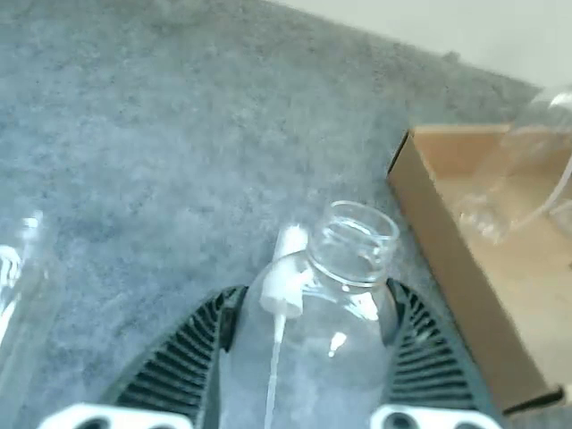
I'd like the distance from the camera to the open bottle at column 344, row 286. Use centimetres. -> 9.9 centimetres, roughly.
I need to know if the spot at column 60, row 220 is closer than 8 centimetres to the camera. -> No.
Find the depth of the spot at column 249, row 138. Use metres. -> Its depth is about 0.266 metres.
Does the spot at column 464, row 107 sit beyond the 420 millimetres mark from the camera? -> No.
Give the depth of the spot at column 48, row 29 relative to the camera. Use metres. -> Somewhere near 0.312 metres.
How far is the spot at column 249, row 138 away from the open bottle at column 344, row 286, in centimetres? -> Around 18.6 centimetres, point to point.
